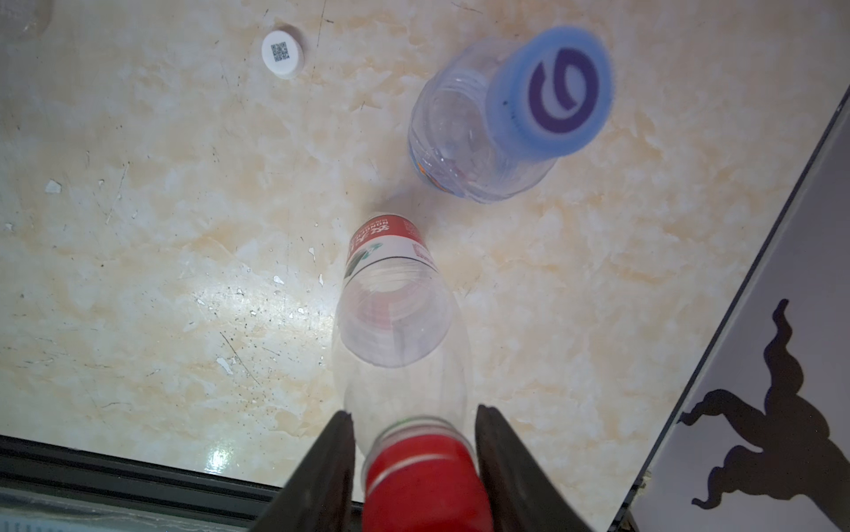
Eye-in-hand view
Prompt: To reach the white cap located at (x=281, y=48), which way would the blue cap located at (x=550, y=93) need to slide across the image, right or left?
a) left
b) right
Response: a

Prompt: Quick one: is the white cap located at (x=281, y=48) closer to the lens than the blue cap located at (x=550, y=93), or farther?
a) closer
b) farther
Response: b

Prompt: Based on this camera view, which vertical direction (up or down) moves the gripper toward the blue cap located at (x=550, y=93)?
a) down
b) up
Response: b

